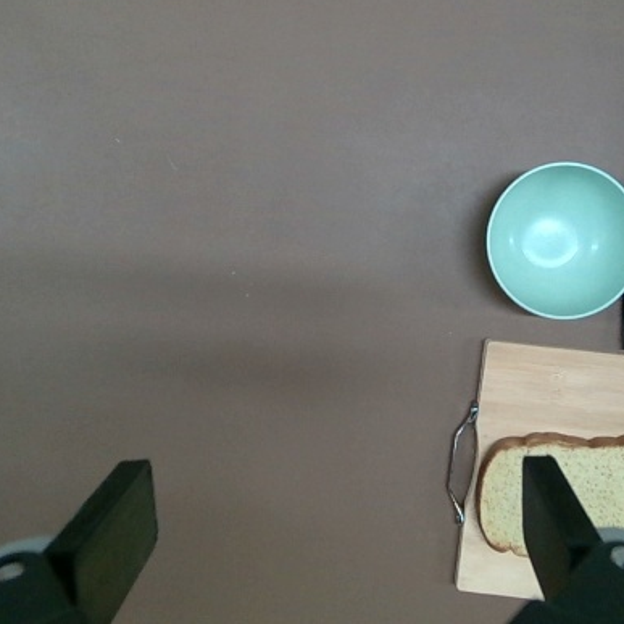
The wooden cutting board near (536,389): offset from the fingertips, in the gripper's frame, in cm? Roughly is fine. right 16 centimeters, down 12 centimeters and forward 40 centimeters
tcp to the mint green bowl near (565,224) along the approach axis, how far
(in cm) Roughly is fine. about 41 centimeters
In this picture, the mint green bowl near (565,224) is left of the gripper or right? right
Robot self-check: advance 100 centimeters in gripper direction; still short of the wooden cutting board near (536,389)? nope
